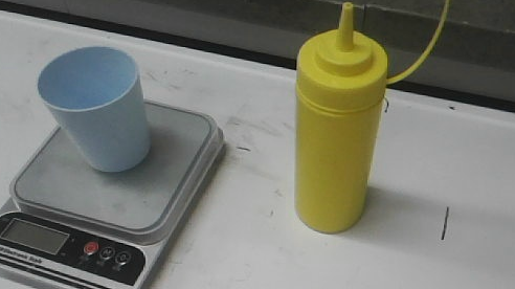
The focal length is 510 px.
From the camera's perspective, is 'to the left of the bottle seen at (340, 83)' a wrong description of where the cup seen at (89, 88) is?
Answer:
No
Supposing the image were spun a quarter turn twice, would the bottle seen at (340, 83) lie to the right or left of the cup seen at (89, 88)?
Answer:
Left
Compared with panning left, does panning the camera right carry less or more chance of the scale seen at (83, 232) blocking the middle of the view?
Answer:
Less
